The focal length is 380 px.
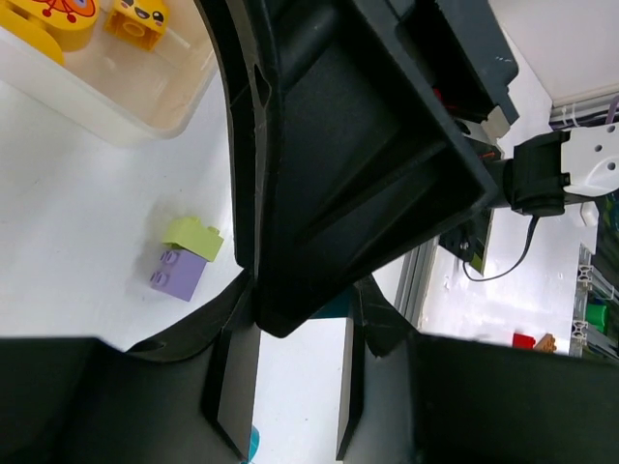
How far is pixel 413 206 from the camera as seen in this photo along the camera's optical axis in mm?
107

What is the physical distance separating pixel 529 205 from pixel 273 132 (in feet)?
1.422

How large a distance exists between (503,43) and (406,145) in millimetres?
33

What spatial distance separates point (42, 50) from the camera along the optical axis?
0.691 feet

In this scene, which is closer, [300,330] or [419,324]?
[300,330]

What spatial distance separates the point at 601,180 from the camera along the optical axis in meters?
0.361

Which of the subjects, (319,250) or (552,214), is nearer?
(319,250)

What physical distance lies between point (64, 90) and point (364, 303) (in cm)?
18.3

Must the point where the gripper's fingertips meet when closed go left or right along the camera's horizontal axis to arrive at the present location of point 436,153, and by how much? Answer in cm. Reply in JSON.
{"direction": "right", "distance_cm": 3.8}

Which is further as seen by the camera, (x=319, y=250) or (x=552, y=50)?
(x=552, y=50)

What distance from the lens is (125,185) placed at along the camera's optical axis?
0.871 feet

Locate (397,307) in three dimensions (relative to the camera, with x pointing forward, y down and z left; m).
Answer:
(0.442, 0.084, -0.102)

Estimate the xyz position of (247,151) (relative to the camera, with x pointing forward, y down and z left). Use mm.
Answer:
(135, -30, 22)

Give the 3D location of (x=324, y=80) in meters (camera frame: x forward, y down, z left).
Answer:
(0.086, -0.035, -0.003)

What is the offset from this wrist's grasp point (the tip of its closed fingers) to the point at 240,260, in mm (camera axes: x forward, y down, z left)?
(4, -7, 22)

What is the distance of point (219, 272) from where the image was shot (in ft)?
1.007

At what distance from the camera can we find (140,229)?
0.889 feet

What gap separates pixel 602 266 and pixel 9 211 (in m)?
1.068

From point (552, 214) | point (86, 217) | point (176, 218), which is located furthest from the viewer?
point (552, 214)

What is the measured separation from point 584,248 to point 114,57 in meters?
0.937

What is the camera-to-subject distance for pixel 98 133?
0.813 ft

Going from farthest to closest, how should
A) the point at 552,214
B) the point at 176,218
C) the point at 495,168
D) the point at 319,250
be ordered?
the point at 495,168
the point at 552,214
the point at 176,218
the point at 319,250

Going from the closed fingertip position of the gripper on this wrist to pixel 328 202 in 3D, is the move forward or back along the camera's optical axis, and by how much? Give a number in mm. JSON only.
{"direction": "back", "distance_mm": 46}

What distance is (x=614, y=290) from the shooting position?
2.818 feet

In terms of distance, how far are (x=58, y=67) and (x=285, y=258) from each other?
0.144m

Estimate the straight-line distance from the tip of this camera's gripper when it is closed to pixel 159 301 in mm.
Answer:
168

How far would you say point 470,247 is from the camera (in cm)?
52.5
